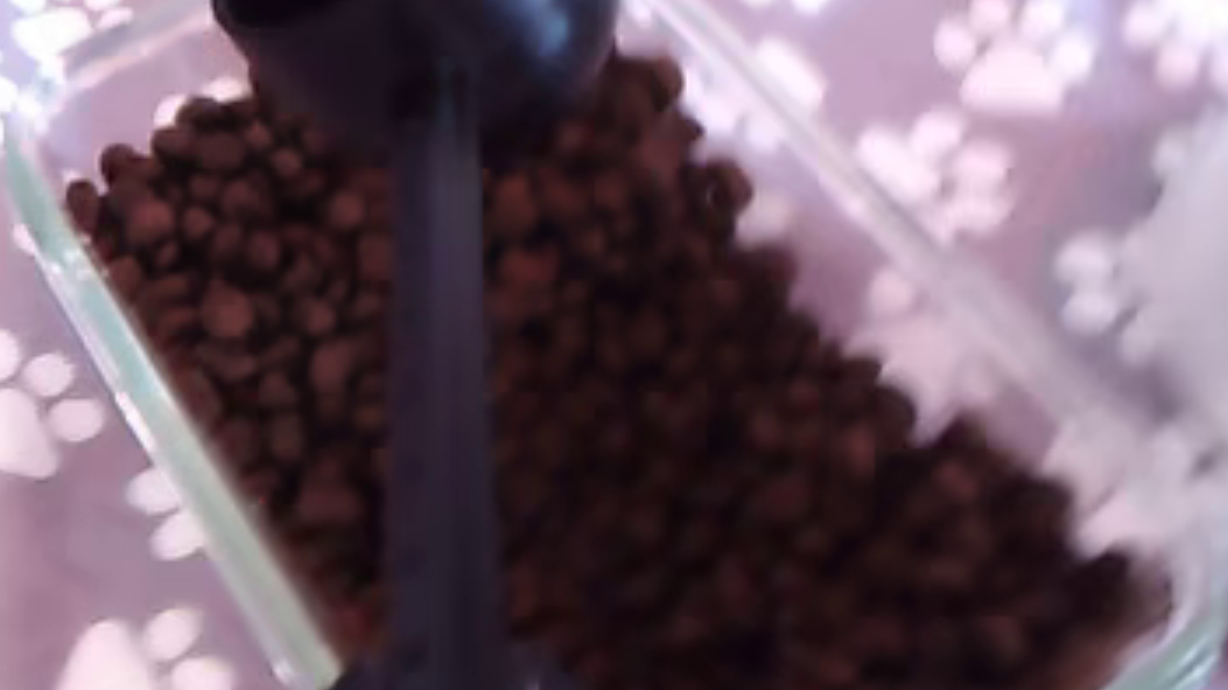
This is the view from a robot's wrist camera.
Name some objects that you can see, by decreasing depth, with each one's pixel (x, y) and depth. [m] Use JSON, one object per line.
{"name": "brown coffee bean", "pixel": [215, 152], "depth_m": 0.281}
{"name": "brown coffee bean", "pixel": [148, 222], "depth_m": 0.273}
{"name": "brown coffee bean", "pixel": [376, 257], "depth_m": 0.268}
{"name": "brown coffee bean", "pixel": [229, 316], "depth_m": 0.264}
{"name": "brown coffee bean", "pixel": [330, 369], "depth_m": 0.260}
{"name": "brown coffee bean", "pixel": [323, 502], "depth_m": 0.253}

